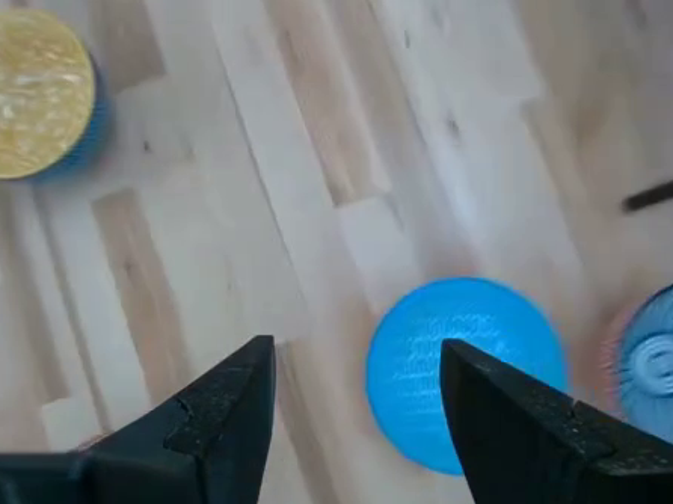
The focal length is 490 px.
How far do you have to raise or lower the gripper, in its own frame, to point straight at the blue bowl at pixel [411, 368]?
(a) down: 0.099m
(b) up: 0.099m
a
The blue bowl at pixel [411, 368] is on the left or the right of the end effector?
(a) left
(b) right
b
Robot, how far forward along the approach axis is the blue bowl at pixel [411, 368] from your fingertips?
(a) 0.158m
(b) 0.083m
a
